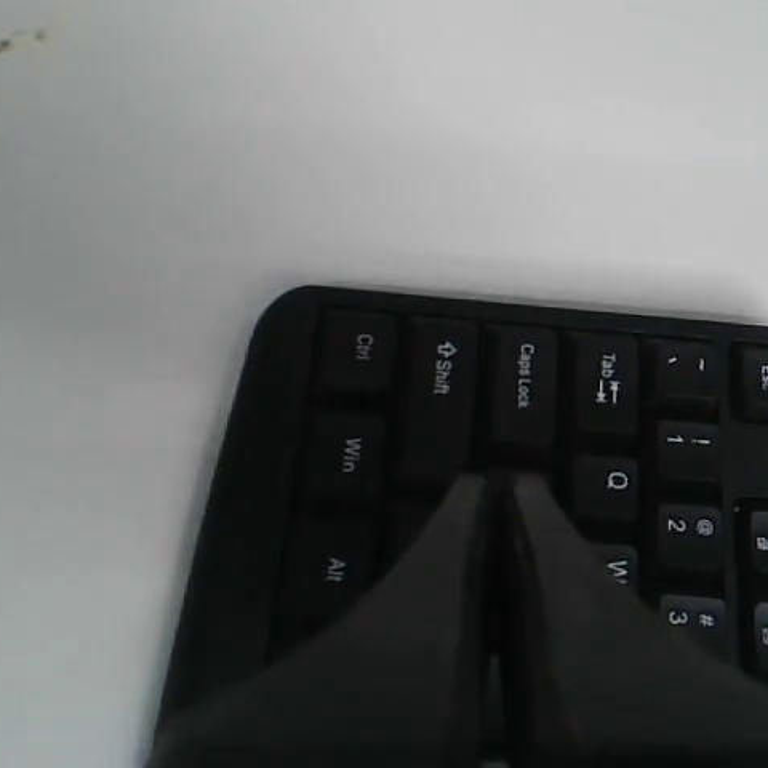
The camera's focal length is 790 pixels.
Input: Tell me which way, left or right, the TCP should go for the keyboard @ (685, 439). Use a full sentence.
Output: For alignment with the keyboard @ (685, 439), the direction of travel is right.
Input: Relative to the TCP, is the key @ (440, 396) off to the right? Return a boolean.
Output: false
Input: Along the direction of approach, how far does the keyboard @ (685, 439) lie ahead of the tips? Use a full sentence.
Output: In the gripper's forward direction, the gap from the tips to the keyboard @ (685, 439) measures 6.0 cm.
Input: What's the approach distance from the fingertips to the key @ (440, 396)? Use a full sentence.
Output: The forward distance from the fingertips along the tool axis to the key @ (440, 396) is 6.2 cm.
